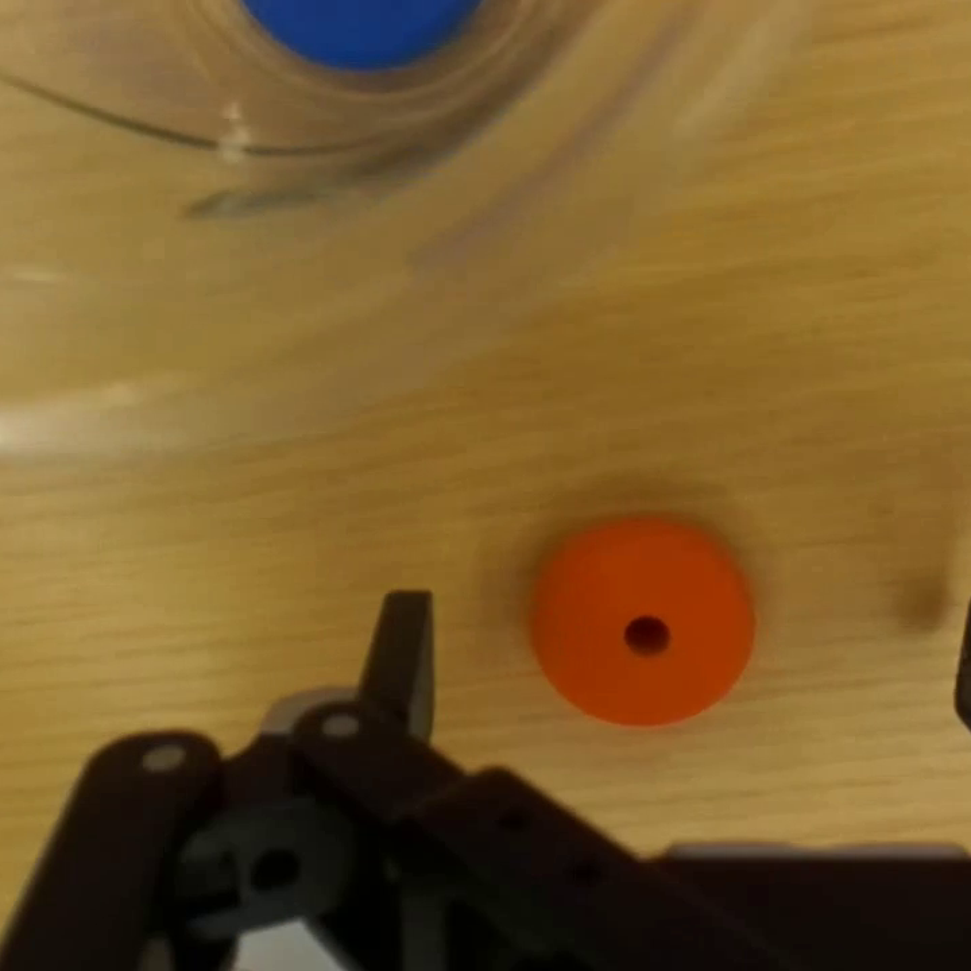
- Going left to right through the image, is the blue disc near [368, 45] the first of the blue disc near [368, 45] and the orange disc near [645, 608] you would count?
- yes
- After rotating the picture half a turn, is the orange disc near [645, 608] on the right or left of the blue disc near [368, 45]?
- left
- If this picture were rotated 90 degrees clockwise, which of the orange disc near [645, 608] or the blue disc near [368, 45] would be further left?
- the orange disc
